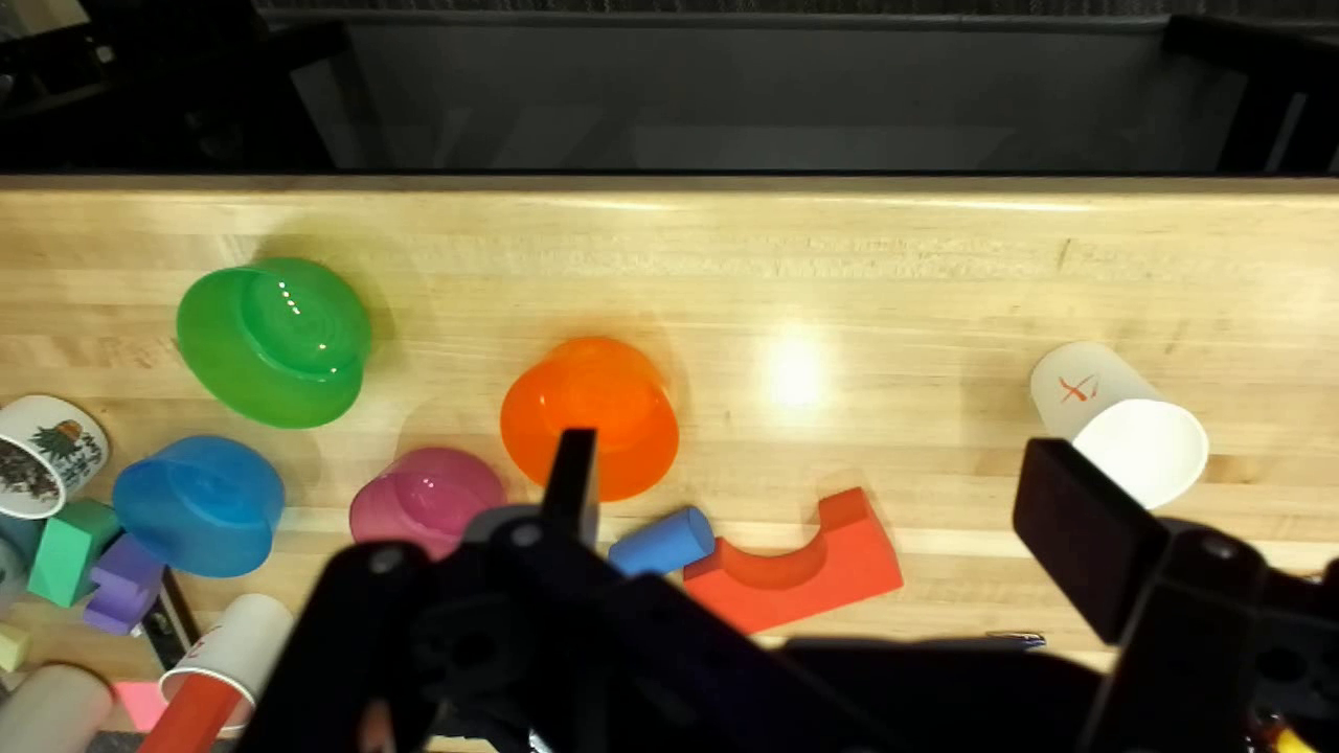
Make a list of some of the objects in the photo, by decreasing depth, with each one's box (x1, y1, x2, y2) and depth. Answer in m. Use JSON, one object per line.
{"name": "white paper cup", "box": [159, 594, 294, 731], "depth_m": 0.638}
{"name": "blue bowl", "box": [113, 436, 285, 577], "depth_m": 0.611}
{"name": "purple block", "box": [84, 535, 164, 635], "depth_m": 0.609}
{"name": "green block", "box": [28, 500, 120, 608], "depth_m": 0.601}
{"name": "pink bowl", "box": [349, 448, 506, 560], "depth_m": 0.568}
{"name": "white paper cup", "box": [0, 395, 110, 519], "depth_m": 0.563}
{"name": "red arch block", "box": [683, 488, 903, 634], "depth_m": 0.557}
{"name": "orange bowl", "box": [500, 338, 679, 502], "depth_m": 0.533}
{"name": "green bowl", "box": [177, 258, 371, 428], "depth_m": 0.532}
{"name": "white paper cup", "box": [1030, 342, 1209, 509], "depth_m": 0.449}

